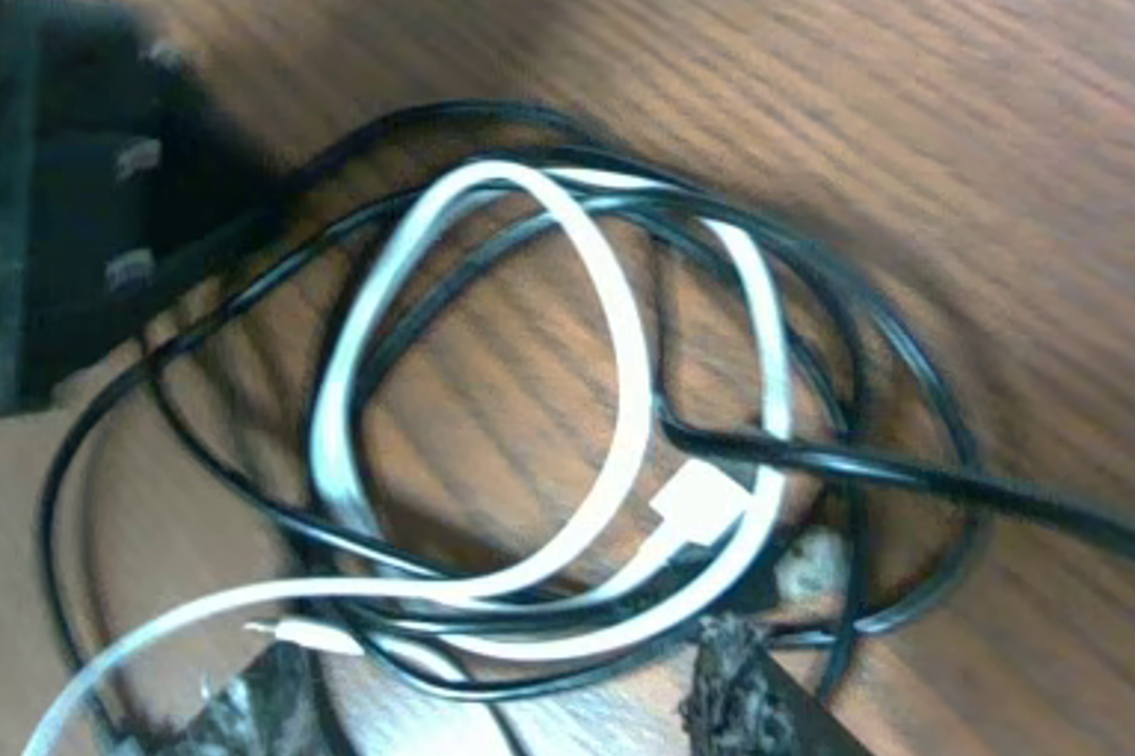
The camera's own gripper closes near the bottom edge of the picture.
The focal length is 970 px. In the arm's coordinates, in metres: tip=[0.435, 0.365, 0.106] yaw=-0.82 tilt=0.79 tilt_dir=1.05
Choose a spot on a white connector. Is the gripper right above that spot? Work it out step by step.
White connector: at (703, 496)
Where the gripper would land: (637, 726)
Offset right in the picture ~ 0.017 m
Offset up in the picture ~ 0.046 m
Picture right, in the arm's axes = (cos(yaw), sin(yaw)) = (cos(-0.82), sin(-0.82)) = (0.682, -0.731)
Picture up, in the arm's axes = (-sin(yaw), cos(yaw)) = (0.731, 0.682)
Move = offset right * picture right + offset up * picture up = 0.017 * (0.682, -0.731) + 0.046 * (0.731, 0.682) = (0.045, 0.019) m
Target = tip + move = (0.435, 0.365) + (0.045, 0.019) = (0.480, 0.384) m
Distance to move = sqrt(0.045**2 + 0.019**2) = 0.049 m
Lined up (within 0.02 m)? 0.049 >= 0.02, so no
